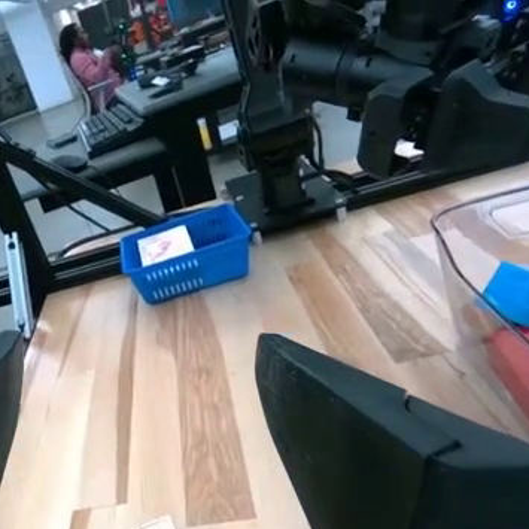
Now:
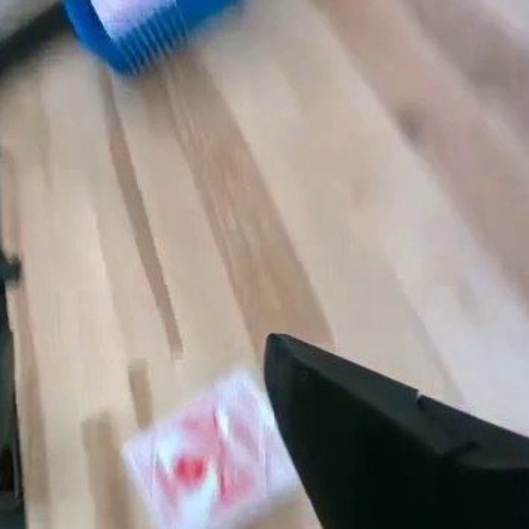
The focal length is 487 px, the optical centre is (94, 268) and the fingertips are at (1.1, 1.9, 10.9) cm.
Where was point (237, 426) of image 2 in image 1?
out of view
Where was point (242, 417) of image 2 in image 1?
out of view
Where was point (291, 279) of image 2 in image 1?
[232, 462]
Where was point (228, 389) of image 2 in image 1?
[152, 528]
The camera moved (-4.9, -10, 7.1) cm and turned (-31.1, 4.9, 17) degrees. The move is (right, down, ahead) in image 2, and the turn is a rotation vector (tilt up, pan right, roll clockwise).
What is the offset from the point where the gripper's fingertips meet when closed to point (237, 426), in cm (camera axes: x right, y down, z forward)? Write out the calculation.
In image 1: out of view, so can't triangulate
Depth ≈ 27.6 cm
Right of the camera = (x − centre x) × depth ÷ focal length = (237 − 94) × 27.6 ÷ 487 = 8.1 cm
Down from the camera = (y − centre y) × depth ÷ focal length = (426 − 268) × 27.6 ÷ 487 = 9.0 cm
From the fingertips = (right, down, depth) − fingertips = (8.1, 9.0, 27.6) − (1.1, 1.9, 10.9) = (7.0, 7.1, 16.7) cm
Would closing now pinch that exact spot? no
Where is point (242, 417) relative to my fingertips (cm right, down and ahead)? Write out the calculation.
In image 1: out of view, so can't triangulate
Depth ≈ 27.7 cm
Right of the camera = (x − centre x) × depth ÷ focal length = (242 − 94) × 27.7 ÷ 487 = 8.4 cm
Down from the camera = (y − centre y) × depth ÷ focal length = (417 − 268) × 27.7 ÷ 487 = 8.5 cm
From the fingertips = (right, down, depth) − fingertips = (8.4, 8.5, 27.7) − (1.1, 1.9, 10.9) = (7.3, 6.6, 16.8) cm
Would closing now pinch that exact spot? no
